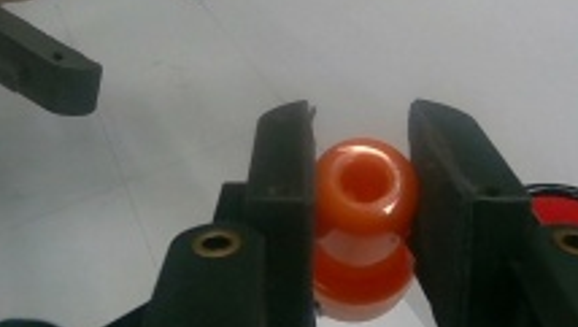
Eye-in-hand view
Which one is closer up, the spot at pixel x=49, y=149 or the orange knob-shaped stamp seen at x=360, y=206?
The orange knob-shaped stamp seen at x=360, y=206.

Depth estimate for the spot at pixel x=58, y=93, please.
16.7 centimetres.

From the camera's point of view, which is nearer: the spot at pixel x=522, y=31 or the spot at pixel x=449, y=125?
The spot at pixel x=449, y=125.

Under 76 centimetres from the camera, the spot at pixel x=463, y=90? Write 1 for yes and 0 for no.
1

Find the distance between the spot at pixel x=287, y=236 and the camera.
7.7 centimetres.

Tell me the distance from the viewpoint to the spot at pixel x=163, y=95.
34.0 centimetres.

